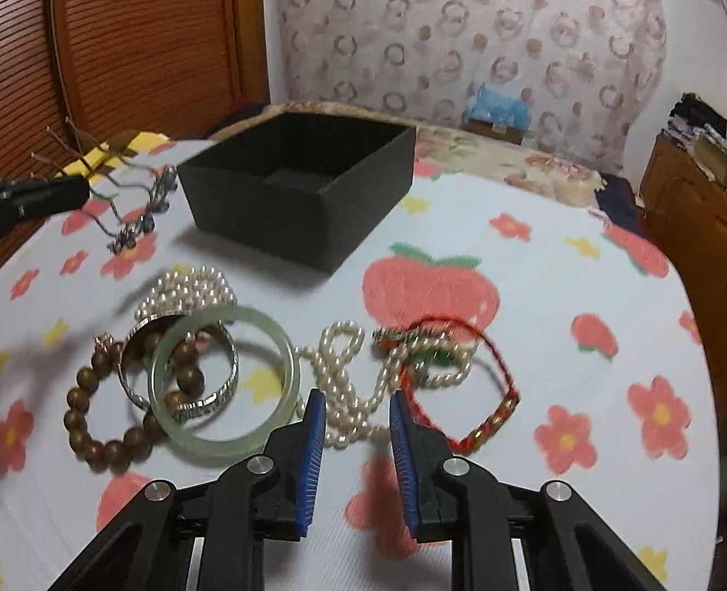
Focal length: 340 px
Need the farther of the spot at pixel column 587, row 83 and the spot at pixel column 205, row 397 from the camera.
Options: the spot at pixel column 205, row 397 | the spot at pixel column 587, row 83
the spot at pixel column 587, row 83

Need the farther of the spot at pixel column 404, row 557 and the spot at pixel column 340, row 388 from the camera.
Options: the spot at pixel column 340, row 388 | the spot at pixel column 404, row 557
the spot at pixel column 340, row 388

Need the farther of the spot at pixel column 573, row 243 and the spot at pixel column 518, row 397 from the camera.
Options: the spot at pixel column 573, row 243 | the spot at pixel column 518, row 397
the spot at pixel column 573, row 243

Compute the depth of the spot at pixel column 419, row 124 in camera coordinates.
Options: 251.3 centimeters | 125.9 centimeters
125.9 centimeters

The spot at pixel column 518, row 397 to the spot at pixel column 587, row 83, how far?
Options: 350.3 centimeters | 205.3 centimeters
205.3 centimeters

